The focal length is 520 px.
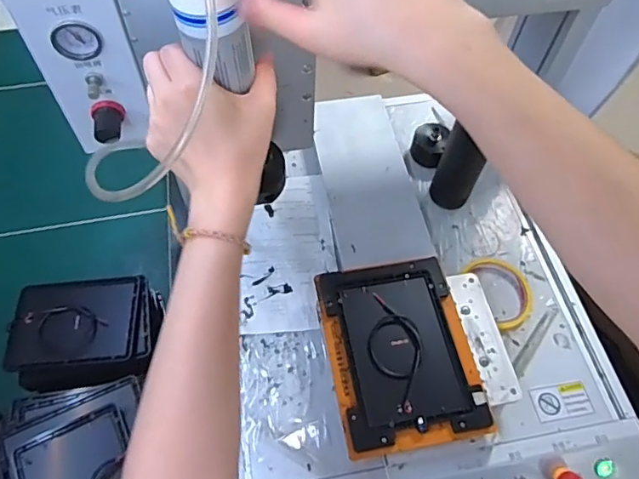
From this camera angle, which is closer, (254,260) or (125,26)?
(125,26)

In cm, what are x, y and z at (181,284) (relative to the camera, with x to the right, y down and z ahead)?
(-9.1, 2.8, 34.9)

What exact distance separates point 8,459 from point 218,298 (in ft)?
1.56

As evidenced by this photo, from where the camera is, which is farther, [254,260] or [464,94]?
[254,260]

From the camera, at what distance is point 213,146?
1.186 feet

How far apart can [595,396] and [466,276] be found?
19.6 cm

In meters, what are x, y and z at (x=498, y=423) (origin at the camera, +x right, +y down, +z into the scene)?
(0.200, 0.202, 0.616)

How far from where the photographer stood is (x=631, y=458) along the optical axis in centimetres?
61.3

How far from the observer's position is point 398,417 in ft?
1.84

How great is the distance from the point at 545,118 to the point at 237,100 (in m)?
0.21

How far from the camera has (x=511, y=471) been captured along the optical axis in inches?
23.96

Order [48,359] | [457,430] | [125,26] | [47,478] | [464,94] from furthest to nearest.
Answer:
[48,359] → [47,478] → [457,430] → [125,26] → [464,94]

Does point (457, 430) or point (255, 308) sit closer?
point (457, 430)

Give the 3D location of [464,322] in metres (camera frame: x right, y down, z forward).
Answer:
(0.170, 0.094, 0.632)

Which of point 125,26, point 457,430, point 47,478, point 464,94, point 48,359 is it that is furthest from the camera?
point 48,359

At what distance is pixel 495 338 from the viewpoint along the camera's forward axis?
2.037 ft

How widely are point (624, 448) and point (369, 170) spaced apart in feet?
1.46

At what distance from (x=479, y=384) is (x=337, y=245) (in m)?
0.24

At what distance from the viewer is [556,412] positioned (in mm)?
629

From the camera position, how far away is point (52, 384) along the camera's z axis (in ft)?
2.32

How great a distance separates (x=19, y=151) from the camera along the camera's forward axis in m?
1.03

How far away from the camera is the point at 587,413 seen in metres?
0.63

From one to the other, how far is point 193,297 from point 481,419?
365 mm
